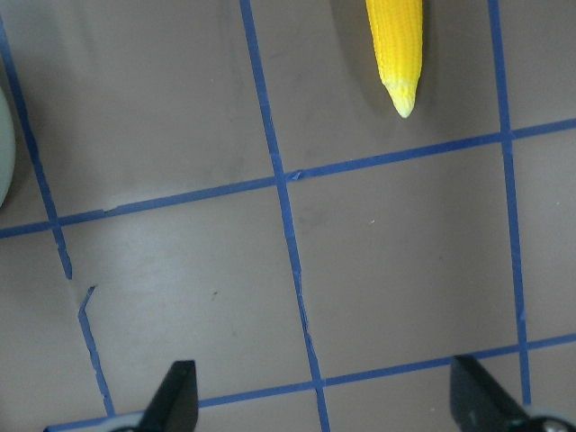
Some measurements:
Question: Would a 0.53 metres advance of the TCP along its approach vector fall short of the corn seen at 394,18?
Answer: no

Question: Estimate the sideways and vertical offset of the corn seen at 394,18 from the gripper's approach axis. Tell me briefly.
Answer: Shift 7.7 centimetres right and 20.9 centimetres up.

